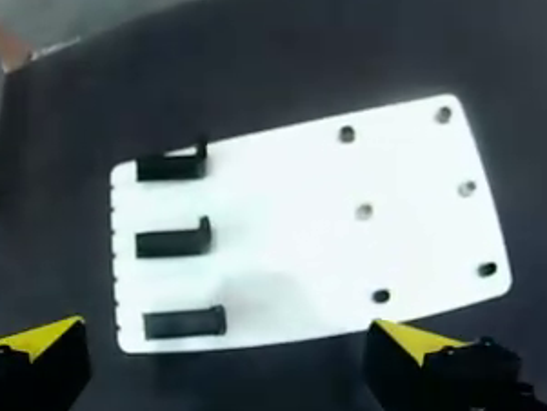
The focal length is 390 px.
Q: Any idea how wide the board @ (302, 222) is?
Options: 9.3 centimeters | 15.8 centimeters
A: 15.8 centimeters
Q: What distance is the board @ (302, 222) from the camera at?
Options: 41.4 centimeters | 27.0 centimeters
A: 27.0 centimeters
